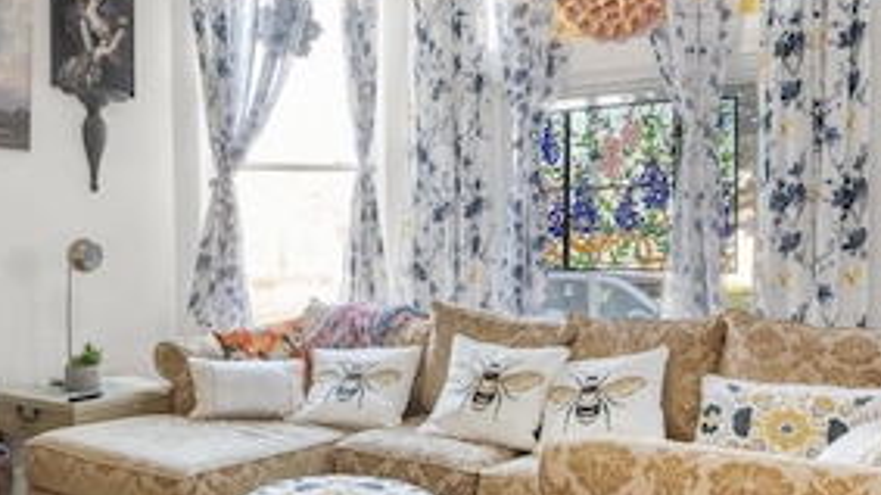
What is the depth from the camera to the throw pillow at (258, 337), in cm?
378.9
